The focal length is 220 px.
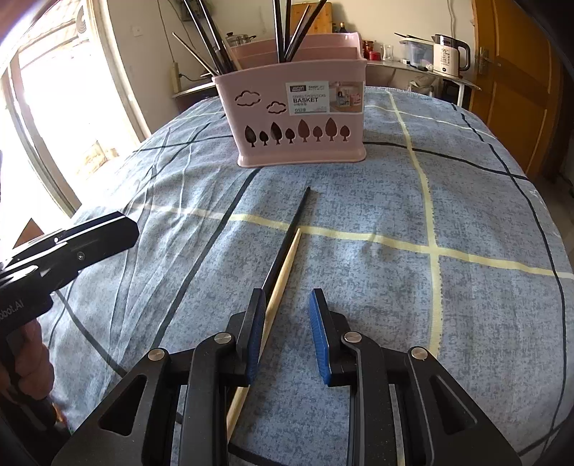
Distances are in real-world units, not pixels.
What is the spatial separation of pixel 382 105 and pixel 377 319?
0.384 metres

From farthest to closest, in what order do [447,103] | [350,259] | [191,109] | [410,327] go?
1. [191,109]
2. [447,103]
3. [350,259]
4. [410,327]

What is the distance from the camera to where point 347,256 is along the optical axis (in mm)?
144

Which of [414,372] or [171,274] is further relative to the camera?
[171,274]

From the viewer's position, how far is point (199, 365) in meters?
0.061

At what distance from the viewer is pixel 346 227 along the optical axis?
159 millimetres

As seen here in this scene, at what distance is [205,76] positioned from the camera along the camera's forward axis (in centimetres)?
100.9

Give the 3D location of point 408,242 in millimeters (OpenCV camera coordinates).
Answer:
(87, 1, 140)

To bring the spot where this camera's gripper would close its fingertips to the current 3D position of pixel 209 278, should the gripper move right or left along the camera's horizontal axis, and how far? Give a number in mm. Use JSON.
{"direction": "left", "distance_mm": 55}

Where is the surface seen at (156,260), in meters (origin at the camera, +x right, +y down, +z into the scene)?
(-0.111, 0.017, 0.167)

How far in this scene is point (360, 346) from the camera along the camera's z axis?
0.071 m

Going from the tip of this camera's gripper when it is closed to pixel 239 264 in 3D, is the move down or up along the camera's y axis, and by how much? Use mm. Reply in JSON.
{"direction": "up", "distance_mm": 20}

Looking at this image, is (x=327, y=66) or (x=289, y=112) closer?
(x=327, y=66)

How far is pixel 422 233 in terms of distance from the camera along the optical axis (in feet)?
0.469

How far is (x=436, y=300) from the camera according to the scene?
4.35 inches

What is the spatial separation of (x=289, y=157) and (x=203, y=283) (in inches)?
6.09

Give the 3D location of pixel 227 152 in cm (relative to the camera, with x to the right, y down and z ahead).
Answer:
(-7.6, -11.8, 27.0)

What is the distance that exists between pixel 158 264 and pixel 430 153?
31.3 centimetres

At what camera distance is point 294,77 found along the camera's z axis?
0.511 feet

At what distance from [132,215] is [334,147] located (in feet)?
0.797

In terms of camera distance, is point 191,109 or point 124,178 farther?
point 191,109

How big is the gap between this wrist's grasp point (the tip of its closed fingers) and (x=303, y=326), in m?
0.018

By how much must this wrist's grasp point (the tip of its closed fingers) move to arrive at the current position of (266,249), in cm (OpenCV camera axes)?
(-1.5, -3.0, 2.9)

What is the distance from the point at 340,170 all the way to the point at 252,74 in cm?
12.5

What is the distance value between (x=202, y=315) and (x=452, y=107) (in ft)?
1.896

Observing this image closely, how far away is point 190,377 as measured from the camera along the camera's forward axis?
5.5 centimetres

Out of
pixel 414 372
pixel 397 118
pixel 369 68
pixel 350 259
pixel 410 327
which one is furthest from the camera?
pixel 369 68
